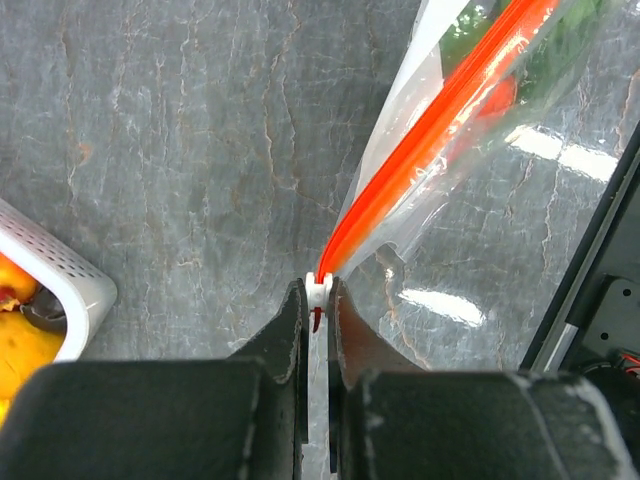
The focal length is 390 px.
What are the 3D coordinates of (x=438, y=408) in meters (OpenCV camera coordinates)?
(0.009, 0.013, 0.031)

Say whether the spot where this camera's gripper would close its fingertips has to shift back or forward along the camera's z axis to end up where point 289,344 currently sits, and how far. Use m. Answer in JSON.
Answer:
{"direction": "back", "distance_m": 0.063}

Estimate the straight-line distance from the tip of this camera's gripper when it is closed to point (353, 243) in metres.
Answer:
0.027

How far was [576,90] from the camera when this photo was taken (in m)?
0.315

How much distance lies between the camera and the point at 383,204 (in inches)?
4.97

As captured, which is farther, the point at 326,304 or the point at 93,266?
the point at 93,266

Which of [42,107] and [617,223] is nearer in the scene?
[617,223]

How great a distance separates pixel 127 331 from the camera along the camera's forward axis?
371 millimetres

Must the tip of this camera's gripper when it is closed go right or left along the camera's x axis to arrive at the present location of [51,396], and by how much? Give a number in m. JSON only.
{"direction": "left", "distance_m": 0.021}

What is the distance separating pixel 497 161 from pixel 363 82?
0.428 ft

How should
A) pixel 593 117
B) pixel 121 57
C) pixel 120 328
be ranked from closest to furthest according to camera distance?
pixel 593 117, pixel 121 57, pixel 120 328

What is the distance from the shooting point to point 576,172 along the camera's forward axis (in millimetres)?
320

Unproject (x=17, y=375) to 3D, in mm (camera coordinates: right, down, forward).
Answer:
(-238, 104, 300)

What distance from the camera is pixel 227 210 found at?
351 millimetres

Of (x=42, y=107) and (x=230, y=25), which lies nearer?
(x=230, y=25)

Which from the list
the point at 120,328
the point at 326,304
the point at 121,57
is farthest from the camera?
the point at 120,328

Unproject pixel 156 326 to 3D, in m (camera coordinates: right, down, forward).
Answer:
(-0.160, 0.080, 0.368)

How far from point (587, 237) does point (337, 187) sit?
21.4 cm

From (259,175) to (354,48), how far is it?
134 mm

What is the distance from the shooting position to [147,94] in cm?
34.8

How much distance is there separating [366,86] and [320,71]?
0.135 feet

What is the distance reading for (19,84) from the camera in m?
0.358

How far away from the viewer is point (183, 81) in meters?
0.343

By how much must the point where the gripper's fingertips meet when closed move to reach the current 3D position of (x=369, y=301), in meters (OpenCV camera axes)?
(0.040, 0.034, 0.197)

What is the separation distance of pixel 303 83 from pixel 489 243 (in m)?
0.209

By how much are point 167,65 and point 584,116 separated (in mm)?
356

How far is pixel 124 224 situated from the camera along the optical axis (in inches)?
14.22
